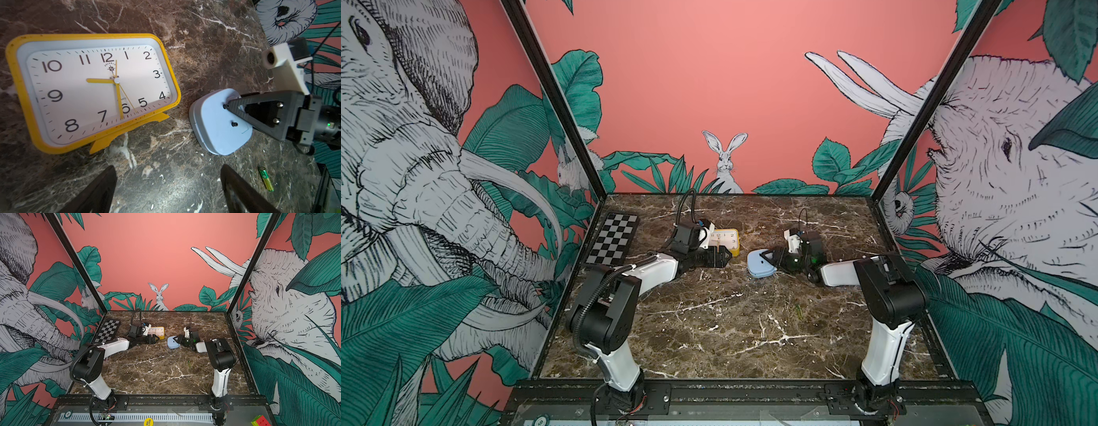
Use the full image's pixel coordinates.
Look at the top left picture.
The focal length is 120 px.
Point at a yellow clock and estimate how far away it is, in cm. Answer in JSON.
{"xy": [92, 92], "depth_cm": 12.3}
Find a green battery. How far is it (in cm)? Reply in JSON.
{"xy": [266, 178], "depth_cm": 26.9}
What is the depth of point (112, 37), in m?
0.13
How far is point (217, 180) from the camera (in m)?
0.21
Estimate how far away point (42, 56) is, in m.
0.11
